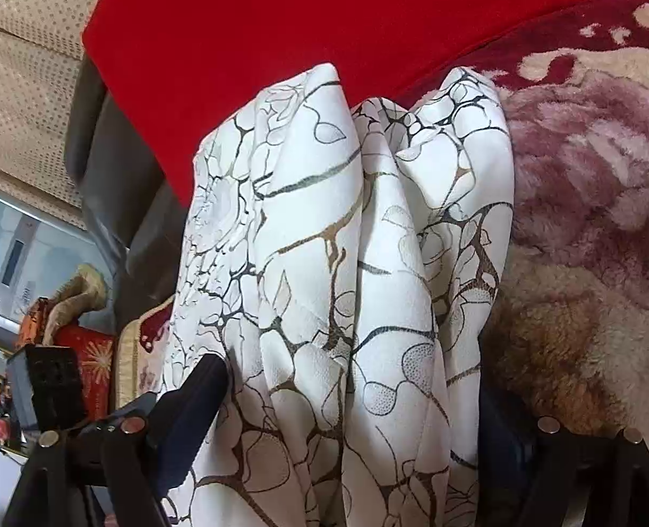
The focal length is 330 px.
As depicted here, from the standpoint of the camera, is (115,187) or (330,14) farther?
(115,187)

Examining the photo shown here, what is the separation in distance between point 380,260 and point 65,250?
53.70 inches

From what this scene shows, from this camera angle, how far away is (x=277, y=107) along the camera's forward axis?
5.61 inches

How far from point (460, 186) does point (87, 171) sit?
86.2 centimetres

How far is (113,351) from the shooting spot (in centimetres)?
73.1

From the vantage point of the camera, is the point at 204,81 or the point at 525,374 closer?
the point at 525,374

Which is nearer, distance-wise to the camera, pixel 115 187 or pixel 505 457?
pixel 505 457

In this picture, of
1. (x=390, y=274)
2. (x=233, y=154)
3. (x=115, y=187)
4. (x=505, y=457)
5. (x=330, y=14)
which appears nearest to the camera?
(x=505, y=457)

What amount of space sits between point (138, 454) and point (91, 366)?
851mm

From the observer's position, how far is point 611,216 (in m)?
0.092

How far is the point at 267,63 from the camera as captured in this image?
312 millimetres

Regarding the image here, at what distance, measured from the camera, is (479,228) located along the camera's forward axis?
0.103 m

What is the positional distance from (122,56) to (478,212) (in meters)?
0.554

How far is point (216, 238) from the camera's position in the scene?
17.1cm

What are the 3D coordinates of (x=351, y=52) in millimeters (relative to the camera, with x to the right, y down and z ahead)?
(25, -205, 274)

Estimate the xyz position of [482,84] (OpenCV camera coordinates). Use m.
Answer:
(0.073, -0.084, 0.126)

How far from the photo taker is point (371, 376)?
84 millimetres

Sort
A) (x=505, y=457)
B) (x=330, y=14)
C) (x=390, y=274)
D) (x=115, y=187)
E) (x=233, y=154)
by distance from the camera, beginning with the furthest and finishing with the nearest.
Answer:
(x=115, y=187), (x=330, y=14), (x=233, y=154), (x=390, y=274), (x=505, y=457)

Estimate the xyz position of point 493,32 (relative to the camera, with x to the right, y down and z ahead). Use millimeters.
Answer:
(142, -197, 203)

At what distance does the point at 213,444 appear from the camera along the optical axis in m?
0.088

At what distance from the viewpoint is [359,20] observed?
0.251 metres

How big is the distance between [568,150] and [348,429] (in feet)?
0.486

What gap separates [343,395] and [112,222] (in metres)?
0.873
